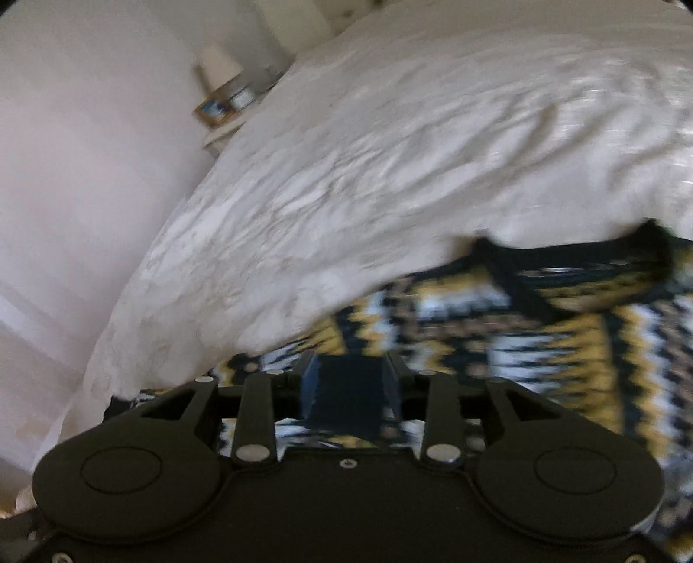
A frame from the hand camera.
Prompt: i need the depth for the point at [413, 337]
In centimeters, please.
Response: 25.3

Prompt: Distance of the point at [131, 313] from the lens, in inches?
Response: 19.1

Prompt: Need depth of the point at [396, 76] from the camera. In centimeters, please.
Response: 61.9

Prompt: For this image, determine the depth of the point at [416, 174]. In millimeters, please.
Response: 380

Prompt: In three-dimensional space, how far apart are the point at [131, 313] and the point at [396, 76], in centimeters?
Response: 73.5

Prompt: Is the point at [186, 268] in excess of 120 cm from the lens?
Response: No

